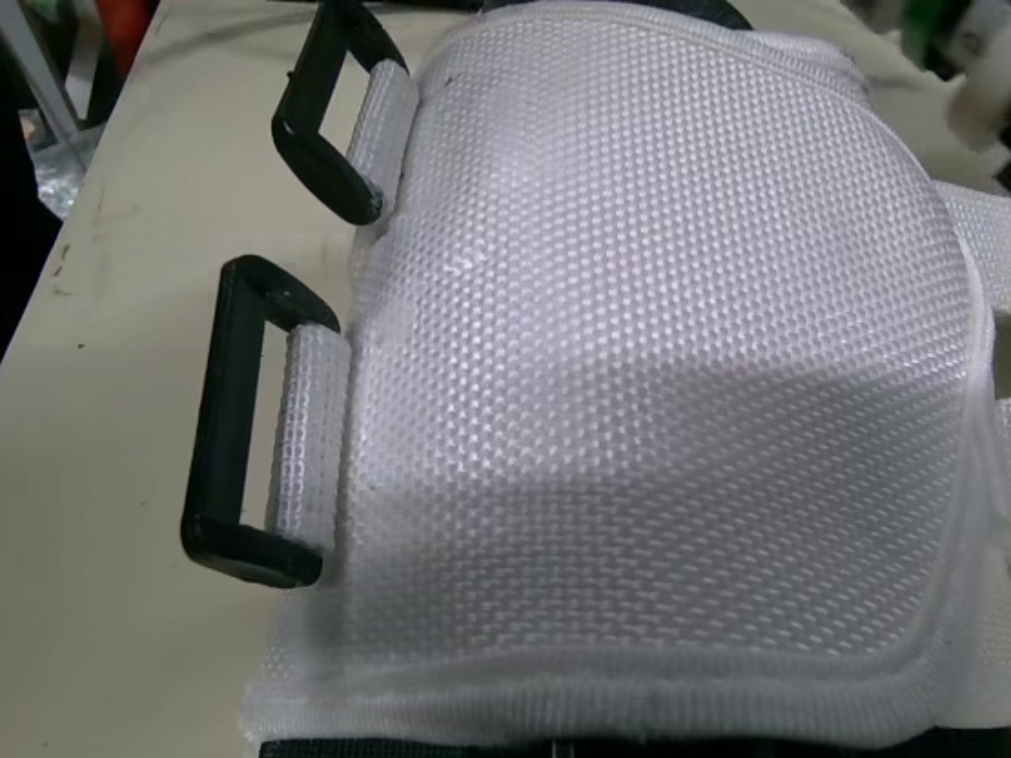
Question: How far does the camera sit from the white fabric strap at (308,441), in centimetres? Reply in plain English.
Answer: Along the camera's viewing axis, the white fabric strap at (308,441) is 7.2 cm out.

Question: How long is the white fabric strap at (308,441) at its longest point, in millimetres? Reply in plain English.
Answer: At its longest, the white fabric strap at (308,441) measures roughly 23 mm.

